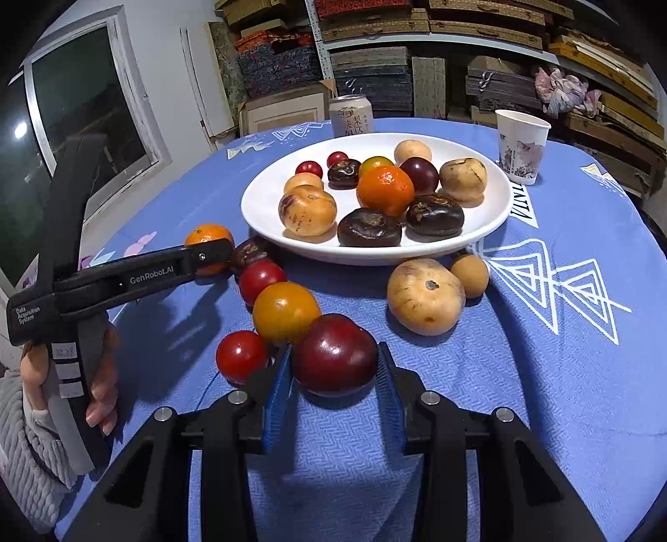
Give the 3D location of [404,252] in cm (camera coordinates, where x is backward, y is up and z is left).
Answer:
(-13.5, 1.8, -3.7)

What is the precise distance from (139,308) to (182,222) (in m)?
0.158

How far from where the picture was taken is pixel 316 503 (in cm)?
8.7

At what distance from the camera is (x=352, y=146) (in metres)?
0.306

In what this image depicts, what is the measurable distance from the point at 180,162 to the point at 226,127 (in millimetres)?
387

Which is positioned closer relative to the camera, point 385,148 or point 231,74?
point 385,148

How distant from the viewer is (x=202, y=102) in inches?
41.84

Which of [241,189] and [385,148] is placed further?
[241,189]

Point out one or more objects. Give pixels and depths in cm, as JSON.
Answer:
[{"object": "dark red plum", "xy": [334, 355], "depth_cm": 10.6}, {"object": "mandarin", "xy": [384, 190], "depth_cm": 17.7}, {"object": "yellow-orange tomato", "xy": [286, 312], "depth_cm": 12.8}, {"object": "paper cup", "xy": [521, 146], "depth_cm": 20.1}, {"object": "white oval plate", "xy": [267, 204], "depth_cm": 23.8}]

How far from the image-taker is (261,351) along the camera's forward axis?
0.131 m

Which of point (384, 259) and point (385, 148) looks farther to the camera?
point (385, 148)

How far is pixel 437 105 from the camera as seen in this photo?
0.955 m

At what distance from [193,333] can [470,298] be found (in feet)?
0.638

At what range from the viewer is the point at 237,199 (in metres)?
0.314

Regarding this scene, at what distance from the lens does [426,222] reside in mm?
167

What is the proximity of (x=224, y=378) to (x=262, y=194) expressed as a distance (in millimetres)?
181

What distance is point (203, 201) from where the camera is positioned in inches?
13.53

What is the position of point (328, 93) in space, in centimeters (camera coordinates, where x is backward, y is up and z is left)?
(-102.6, 95.7, 3.1)
